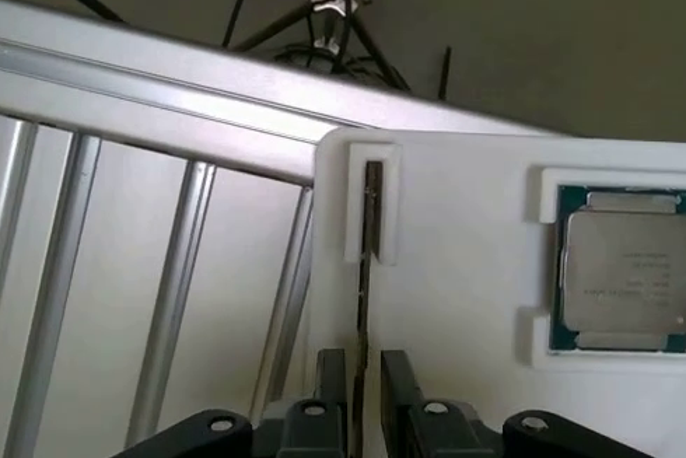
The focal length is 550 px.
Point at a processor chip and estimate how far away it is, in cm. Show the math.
Pixel: (627, 243)
Edge pixels: (622, 349), (628, 189)
Size in the image = √((628 - 622)² + (349 - 189)²) = 160 px
True size ≈ 5.1 cm
Distance = focal length × true size / size in the image = 550 × 5.1 / 160 = 17.5 cm
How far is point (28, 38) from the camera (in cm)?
18.4
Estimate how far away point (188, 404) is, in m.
0.188
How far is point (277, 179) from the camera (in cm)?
18.8
